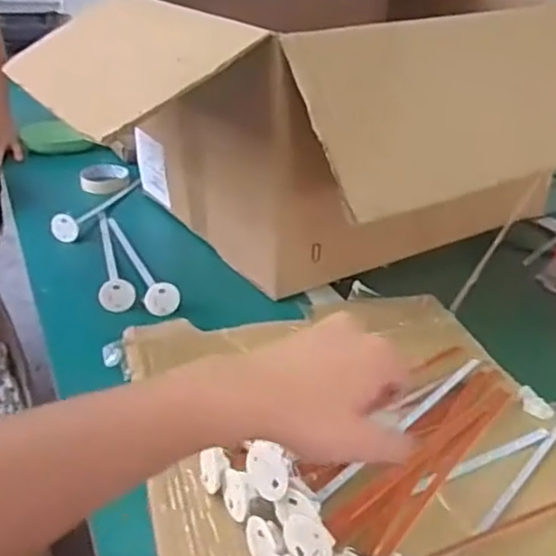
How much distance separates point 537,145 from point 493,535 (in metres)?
0.446

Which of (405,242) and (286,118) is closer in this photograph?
(286,118)

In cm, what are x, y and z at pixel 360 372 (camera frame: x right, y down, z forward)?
(4.7, 5.4, 37.7)

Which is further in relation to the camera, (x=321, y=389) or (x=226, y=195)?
(x=226, y=195)

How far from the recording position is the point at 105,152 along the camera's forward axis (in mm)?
1314

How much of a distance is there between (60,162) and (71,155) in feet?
0.136

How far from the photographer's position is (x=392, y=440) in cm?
37.6

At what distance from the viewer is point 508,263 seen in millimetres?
914

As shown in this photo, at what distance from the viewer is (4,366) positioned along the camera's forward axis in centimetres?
169.3

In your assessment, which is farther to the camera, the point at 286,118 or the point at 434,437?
the point at 286,118

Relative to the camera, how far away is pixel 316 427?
362mm

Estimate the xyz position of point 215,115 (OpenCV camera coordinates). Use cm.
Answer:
(-7.4, -19.2, 78.2)

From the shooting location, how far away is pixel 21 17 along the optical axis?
2.513 metres

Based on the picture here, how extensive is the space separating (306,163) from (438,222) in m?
0.236

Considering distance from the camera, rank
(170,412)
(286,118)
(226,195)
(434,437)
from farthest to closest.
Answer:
(226,195)
(286,118)
(434,437)
(170,412)

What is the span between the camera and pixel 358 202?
0.628 metres

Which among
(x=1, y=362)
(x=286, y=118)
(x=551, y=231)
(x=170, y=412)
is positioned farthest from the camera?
(x=1, y=362)

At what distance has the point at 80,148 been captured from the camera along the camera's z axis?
4.360ft

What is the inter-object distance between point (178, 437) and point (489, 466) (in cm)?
32.3

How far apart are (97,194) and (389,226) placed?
0.538m

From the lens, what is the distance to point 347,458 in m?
0.366

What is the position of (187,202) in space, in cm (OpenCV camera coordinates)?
(-12.9, -10.7, 94.2)

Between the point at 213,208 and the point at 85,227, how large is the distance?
0.236 m
